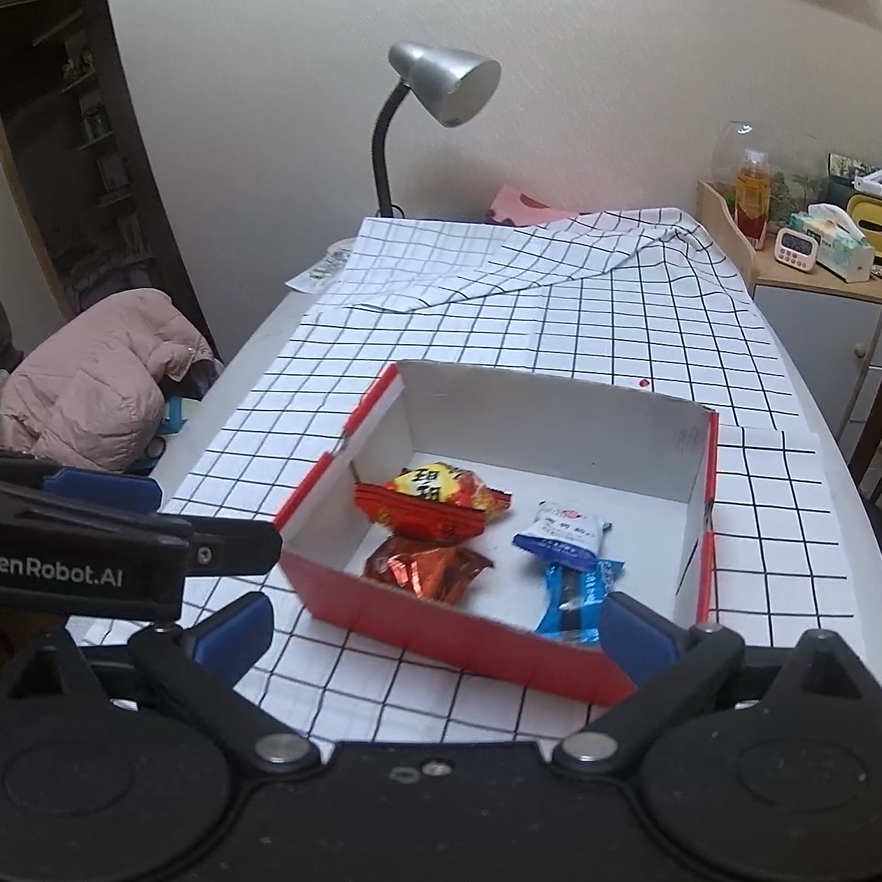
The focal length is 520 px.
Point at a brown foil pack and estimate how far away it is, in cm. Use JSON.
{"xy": [424, 571], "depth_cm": 36.4}
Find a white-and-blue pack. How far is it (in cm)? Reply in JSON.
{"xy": [560, 535], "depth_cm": 39.5}
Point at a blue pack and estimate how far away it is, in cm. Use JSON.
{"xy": [579, 595], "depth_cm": 35.5}
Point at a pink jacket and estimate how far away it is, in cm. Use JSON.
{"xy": [93, 378], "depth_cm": 92.1}
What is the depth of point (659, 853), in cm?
3.9
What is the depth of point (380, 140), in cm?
80.0
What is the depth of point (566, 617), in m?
0.35
